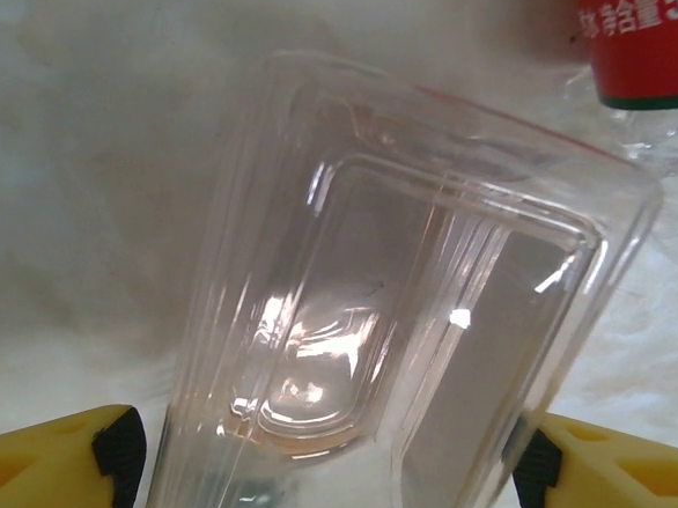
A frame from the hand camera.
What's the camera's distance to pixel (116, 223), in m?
approx. 0.107 metres
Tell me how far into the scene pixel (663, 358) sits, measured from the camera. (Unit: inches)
approx. 5.2 inches
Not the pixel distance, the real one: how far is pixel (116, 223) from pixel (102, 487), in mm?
approx. 58 millimetres
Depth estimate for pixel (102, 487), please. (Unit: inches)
approx. 3.0 inches
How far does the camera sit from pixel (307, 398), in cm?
approx. 12.7 centimetres
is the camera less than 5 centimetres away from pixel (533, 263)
nope
